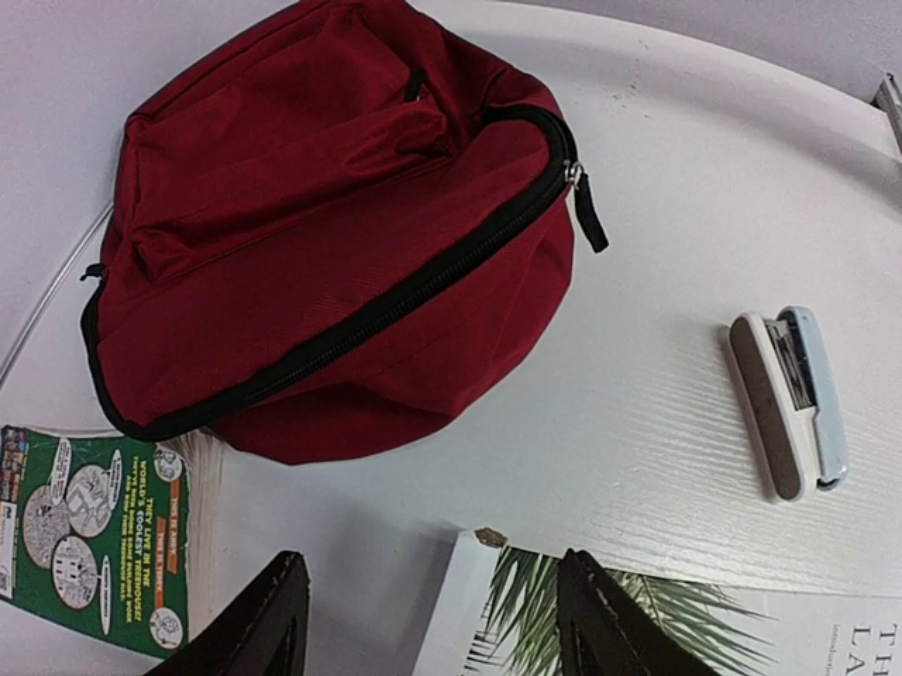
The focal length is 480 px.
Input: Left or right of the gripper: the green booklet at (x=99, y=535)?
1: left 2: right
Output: 1
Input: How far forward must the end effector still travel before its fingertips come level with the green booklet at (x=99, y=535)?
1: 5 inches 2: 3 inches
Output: 2
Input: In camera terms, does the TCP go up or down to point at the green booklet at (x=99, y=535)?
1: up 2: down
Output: 2
